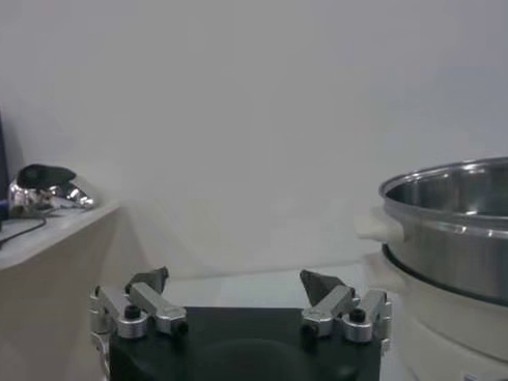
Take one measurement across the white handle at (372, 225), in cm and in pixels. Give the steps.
Physical size ~ 4.6 cm
Endpoints: (355, 225), (400, 225)
Size in the image = 400 - 355 = 45 px
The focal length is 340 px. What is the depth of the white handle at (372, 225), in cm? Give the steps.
Depth = focal length * physical size / size in the image = 340 * 4.6 / 45 = 34.8 cm
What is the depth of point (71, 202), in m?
0.72
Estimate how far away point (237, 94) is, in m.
0.71
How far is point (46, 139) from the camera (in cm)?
79.3
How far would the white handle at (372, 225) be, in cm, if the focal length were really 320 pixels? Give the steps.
Depth = focal length * physical size / size in the image = 320 * 4.6 / 45 = 32.7 cm
